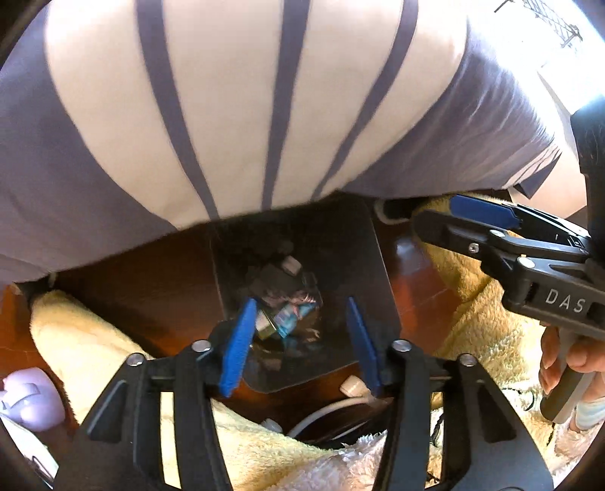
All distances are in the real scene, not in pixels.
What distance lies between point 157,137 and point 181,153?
20mm

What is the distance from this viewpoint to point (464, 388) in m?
0.05

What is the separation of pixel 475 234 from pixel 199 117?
14.3 cm

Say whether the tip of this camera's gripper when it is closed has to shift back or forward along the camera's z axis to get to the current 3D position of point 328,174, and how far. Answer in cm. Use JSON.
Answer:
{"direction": "forward", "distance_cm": 6.3}

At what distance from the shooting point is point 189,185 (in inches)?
5.56

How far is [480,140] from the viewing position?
16.2 cm

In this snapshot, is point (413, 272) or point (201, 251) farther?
point (413, 272)

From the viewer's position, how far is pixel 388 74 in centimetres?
9.1

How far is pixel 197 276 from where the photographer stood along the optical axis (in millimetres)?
402

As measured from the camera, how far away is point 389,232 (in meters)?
0.56

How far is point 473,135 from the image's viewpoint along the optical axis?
15.2 centimetres

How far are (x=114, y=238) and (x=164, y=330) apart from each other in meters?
0.27

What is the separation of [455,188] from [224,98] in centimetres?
34.7

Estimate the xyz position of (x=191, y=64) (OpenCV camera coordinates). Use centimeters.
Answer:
(-4.3, -6.9, 6.2)

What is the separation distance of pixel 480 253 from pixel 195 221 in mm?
227

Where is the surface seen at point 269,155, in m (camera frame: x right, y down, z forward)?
(-0.022, -0.056, 0.140)

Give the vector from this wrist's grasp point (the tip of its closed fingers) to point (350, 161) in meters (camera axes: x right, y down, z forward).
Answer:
(0.038, -0.101, 0.046)

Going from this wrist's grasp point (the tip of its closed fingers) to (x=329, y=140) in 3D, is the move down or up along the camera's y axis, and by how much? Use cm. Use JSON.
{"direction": "up", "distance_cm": 10.2}

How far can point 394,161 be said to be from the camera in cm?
19.1

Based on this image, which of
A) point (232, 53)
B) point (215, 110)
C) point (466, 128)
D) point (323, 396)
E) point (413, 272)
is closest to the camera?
point (232, 53)

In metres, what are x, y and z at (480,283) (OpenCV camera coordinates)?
(0.295, 0.066, 0.303)

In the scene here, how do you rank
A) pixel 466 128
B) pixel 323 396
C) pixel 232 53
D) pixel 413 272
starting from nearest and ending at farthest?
pixel 232 53 → pixel 466 128 → pixel 323 396 → pixel 413 272

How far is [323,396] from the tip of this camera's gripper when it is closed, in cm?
39.6

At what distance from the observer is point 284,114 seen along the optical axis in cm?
10.7

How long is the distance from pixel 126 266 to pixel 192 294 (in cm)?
15.3

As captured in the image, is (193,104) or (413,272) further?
(413,272)

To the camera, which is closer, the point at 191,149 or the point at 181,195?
the point at 191,149
